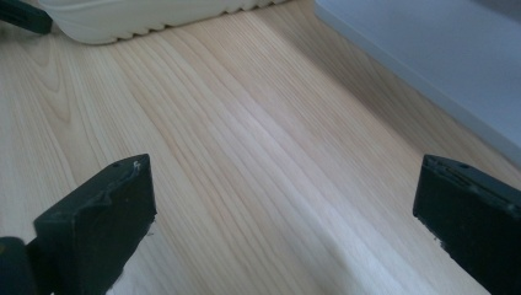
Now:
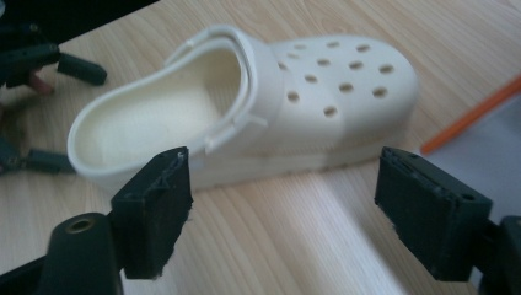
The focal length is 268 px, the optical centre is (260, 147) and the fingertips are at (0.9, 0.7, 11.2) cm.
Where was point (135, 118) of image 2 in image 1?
out of view
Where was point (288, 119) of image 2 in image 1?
out of view
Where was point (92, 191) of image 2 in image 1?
[55, 42]
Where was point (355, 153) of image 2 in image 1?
out of view
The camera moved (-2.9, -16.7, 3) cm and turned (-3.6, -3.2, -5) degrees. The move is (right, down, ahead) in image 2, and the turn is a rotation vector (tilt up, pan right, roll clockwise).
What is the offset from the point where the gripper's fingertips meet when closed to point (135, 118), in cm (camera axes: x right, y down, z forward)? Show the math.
In image 1: out of view, so can't triangulate
Depth by eye: about 21.0 cm
Right of the camera = (x - centre x) * depth / focal length = (135 - 260) * 21.0 / 268 = -9.8 cm
Down from the camera = (y - centre y) * depth / focal length = (118 - 147) * 21.0 / 268 = -2.3 cm
Offset = (right, down, depth) - fingertips = (-9.8, -2.3, 21.0) - (0.9, 0.7, 11.2) = (-10.7, -3.0, 9.8) cm
Between the fingers? no
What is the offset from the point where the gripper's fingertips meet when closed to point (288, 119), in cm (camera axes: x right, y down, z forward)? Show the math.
In image 1: out of view, so can't triangulate
Depth by eye: about 17.7 cm
Right of the camera = (x - centre x) * depth / focal length = (288 - 260) * 17.7 / 268 = 1.8 cm
Down from the camera = (y - centre y) * depth / focal length = (119 - 147) * 17.7 / 268 = -1.8 cm
Offset = (right, down, depth) - fingertips = (1.8, -1.8, 17.7) - (0.9, 0.7, 11.2) = (0.9, -2.5, 6.5) cm
Between the fingers? no
